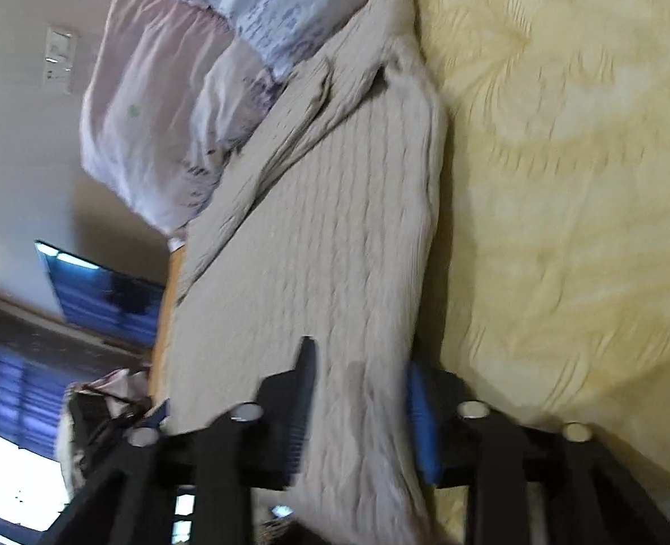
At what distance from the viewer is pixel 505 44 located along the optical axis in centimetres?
13.0

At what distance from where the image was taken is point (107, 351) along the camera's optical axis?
235.8 cm

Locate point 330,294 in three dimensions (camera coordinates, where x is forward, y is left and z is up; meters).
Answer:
(0.185, 0.003, -0.012)

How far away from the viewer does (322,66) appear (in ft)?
1.014

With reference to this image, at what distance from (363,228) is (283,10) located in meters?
0.300

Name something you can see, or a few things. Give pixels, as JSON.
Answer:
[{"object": "bright window", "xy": [20, 473]}, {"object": "wall switch", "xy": [60, 60]}]

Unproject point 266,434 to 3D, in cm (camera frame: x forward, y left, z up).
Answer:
(7.8, 1.7, -4.0)

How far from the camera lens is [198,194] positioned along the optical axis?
605mm

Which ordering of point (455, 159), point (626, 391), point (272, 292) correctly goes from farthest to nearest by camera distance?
point (272, 292), point (455, 159), point (626, 391)

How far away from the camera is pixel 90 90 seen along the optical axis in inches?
16.46

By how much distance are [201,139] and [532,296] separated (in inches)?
21.08

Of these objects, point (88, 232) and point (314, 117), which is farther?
point (88, 232)

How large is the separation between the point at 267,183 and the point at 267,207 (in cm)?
2.6

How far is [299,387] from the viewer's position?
0.095m

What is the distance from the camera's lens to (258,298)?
0.267m

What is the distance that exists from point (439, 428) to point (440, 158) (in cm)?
10.9

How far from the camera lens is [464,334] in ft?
0.383

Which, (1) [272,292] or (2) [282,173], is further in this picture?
(2) [282,173]
